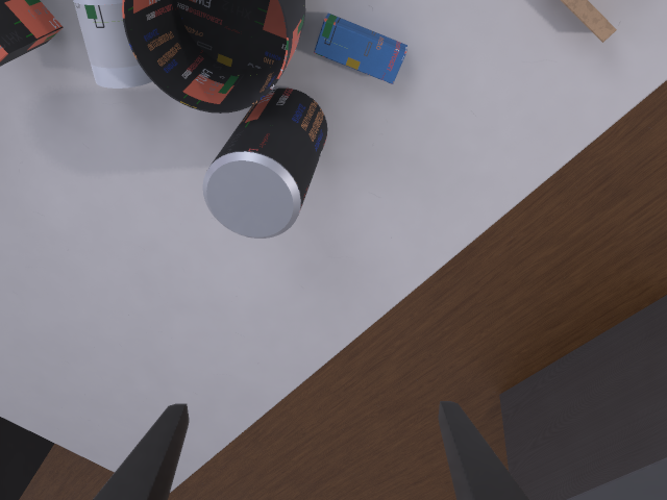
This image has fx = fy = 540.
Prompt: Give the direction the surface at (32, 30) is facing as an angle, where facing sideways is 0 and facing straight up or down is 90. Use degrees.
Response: 0

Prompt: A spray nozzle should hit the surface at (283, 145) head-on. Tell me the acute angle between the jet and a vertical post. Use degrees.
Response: 90

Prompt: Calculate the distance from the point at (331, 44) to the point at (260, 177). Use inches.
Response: 4.7

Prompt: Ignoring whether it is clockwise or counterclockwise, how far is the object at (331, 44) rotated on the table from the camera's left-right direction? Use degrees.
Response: 19

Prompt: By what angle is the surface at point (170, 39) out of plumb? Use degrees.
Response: 4

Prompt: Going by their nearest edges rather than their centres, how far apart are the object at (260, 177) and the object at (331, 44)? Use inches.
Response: 1.5

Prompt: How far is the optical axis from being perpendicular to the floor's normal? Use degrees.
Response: 53

